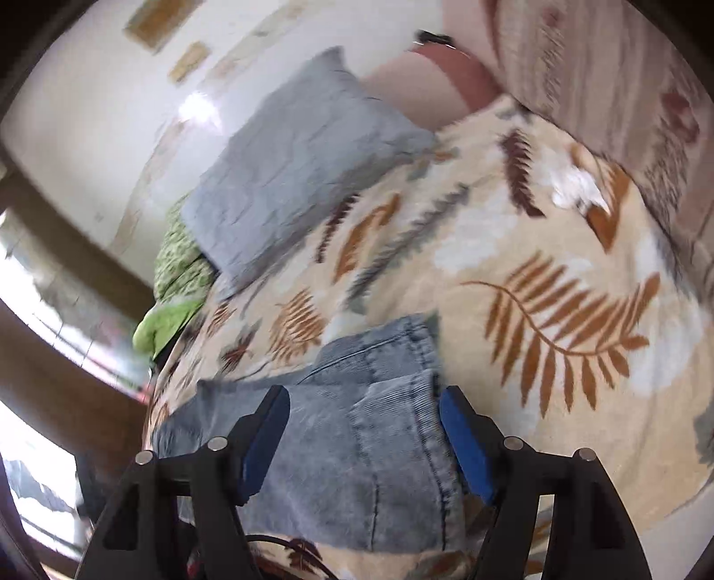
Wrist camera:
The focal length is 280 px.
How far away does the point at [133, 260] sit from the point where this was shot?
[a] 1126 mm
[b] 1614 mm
[a] 1126 mm
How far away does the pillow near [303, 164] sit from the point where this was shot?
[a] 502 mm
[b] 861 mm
[a] 502 mm
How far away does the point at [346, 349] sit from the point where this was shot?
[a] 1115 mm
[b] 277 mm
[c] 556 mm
[b] 277 mm
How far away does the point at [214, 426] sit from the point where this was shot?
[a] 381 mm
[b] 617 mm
[a] 381 mm
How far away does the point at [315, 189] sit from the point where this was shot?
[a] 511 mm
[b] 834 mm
[a] 511 mm
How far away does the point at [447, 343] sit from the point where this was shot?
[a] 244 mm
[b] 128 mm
[a] 244 mm
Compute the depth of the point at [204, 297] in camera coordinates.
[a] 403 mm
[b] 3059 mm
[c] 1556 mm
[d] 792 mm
[d] 792 mm
